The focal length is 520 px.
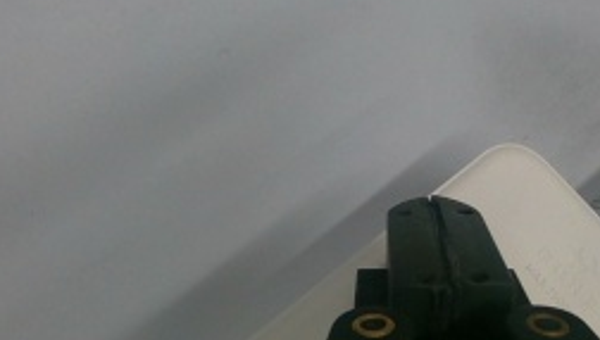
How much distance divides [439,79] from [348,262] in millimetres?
97

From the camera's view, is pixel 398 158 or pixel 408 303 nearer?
pixel 408 303

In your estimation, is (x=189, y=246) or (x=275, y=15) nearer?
(x=189, y=246)

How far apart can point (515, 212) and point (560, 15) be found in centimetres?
10.5

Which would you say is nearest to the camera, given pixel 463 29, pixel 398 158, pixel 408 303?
pixel 408 303

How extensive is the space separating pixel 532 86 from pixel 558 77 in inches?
0.46

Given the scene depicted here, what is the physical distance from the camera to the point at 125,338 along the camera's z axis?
130 mm

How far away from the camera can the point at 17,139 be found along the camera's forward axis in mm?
150

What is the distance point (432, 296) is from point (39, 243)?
105 mm

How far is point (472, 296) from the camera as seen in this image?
74mm

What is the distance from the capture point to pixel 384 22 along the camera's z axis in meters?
0.17

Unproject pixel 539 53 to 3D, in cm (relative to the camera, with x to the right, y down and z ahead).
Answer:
(8.4, -4.1, 17.5)

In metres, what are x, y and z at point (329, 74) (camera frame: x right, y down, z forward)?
(0.010, -0.029, 0.165)

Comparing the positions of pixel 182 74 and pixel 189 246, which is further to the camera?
pixel 182 74

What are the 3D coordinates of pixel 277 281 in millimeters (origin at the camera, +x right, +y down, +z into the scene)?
(-5, 30, 137)

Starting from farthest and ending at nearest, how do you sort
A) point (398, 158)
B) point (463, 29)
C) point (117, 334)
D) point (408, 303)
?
1. point (463, 29)
2. point (398, 158)
3. point (117, 334)
4. point (408, 303)

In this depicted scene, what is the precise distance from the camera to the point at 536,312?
7.1 cm

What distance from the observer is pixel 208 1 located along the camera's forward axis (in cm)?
17.3

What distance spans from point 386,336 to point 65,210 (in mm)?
103

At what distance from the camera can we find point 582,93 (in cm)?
16.9

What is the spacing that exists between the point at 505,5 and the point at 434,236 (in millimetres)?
129

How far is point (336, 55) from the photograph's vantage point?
16.8 centimetres

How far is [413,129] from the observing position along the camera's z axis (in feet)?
0.52
